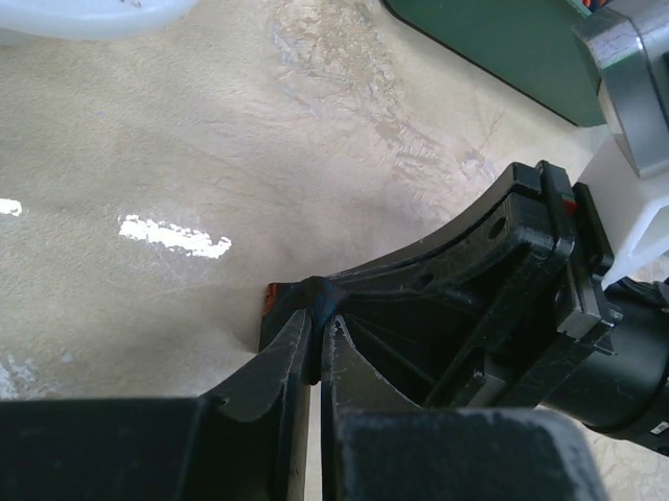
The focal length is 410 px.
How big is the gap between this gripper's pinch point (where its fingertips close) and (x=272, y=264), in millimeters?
63

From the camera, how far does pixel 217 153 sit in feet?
0.619

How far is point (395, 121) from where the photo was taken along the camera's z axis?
0.257 metres

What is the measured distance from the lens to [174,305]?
0.175 meters

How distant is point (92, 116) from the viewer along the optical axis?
0.159m

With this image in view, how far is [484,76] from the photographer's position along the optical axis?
0.315 m

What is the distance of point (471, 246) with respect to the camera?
5.26 inches

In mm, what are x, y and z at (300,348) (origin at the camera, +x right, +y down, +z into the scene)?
(-11, 24, 106)

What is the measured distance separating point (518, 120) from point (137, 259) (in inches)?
12.32

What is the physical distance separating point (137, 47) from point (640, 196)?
192 mm

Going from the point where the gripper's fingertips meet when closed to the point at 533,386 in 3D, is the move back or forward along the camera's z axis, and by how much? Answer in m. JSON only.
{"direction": "back", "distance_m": 0.020}

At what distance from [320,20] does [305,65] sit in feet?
0.100

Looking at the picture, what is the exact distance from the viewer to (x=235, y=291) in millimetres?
191

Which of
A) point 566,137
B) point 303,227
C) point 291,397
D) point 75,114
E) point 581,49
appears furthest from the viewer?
point 566,137

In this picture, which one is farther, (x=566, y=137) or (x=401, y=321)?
(x=566, y=137)

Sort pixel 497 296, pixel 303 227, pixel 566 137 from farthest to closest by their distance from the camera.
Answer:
1. pixel 566 137
2. pixel 303 227
3. pixel 497 296

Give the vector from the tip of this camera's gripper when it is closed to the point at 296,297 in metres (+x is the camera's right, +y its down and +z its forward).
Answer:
(-0.008, -0.008, 0.002)

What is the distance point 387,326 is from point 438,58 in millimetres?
208

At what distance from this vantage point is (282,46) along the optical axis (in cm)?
21.1

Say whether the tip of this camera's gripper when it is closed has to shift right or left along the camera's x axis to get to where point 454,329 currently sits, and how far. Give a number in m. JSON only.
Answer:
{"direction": "right", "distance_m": 0.051}

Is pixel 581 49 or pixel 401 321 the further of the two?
pixel 401 321

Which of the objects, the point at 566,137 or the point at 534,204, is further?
the point at 566,137

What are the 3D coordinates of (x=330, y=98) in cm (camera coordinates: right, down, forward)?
(-0.6, -8.7, 22.8)

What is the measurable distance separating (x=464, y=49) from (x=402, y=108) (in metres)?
0.074

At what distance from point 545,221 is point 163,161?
150mm

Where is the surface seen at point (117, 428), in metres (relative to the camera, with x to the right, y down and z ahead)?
(-0.018, 0.014, 0.032)

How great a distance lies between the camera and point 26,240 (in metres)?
0.146
